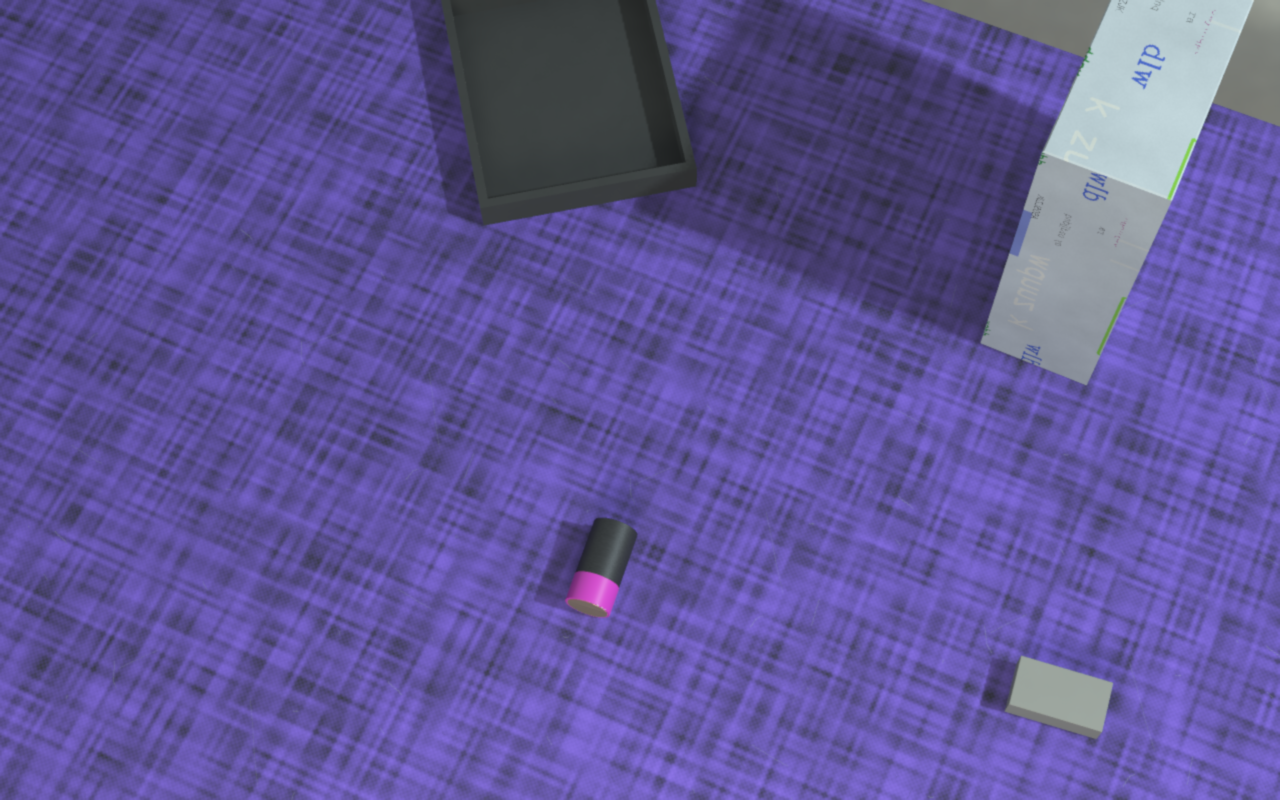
Which would the camera see as farther away: the spot at pixel (x=332, y=494) or the box at pixel (x=1109, y=177)?
Answer: It's the spot at pixel (x=332, y=494).
Estimate depth: the battery at pixel (x=601, y=567).
Answer: The depth is 103.6 cm.
What's the z-distance of the spot at pixel (x=1065, y=250) from the camera?
Answer: I'd estimate 98.6 cm.
Out of the spot at pixel (x=585, y=86) and the spot at pixel (x=1200, y=25), which is closer in?
Answer: That would be the spot at pixel (x=1200, y=25).
what depth is the block at pixel (x=1059, y=697) at
Answer: Close to 101.0 cm.
I'd like the distance from the camera to the spot at pixel (x=607, y=109).
Answer: 118.4 cm from the camera.
How far apart are the battery at pixel (x=601, y=567) and the box at pixel (x=1109, y=177) in real space, point to point?
Answer: They're about 34.3 cm apart.
